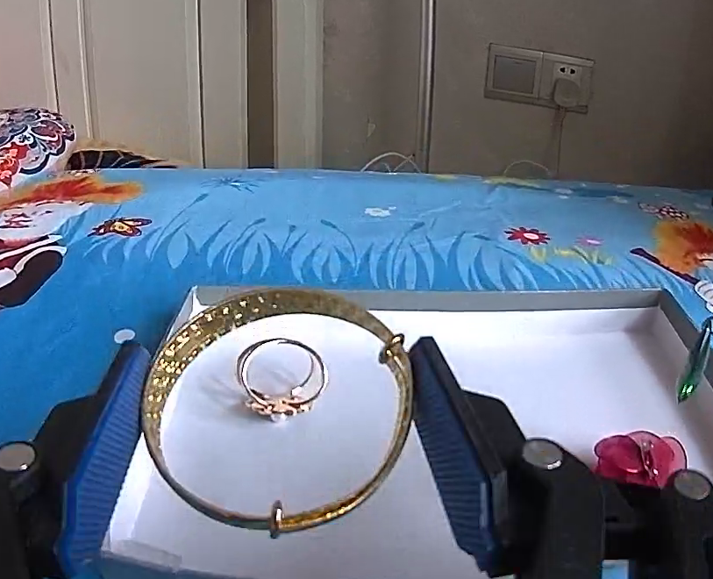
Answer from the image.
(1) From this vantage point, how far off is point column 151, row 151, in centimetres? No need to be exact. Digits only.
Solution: 89
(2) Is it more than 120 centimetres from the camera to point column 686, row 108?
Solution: no
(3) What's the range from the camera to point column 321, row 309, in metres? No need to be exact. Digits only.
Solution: 0.13
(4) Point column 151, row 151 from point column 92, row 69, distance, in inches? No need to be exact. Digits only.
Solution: 8
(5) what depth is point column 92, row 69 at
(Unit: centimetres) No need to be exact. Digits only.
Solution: 83
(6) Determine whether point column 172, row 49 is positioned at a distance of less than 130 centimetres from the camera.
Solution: yes
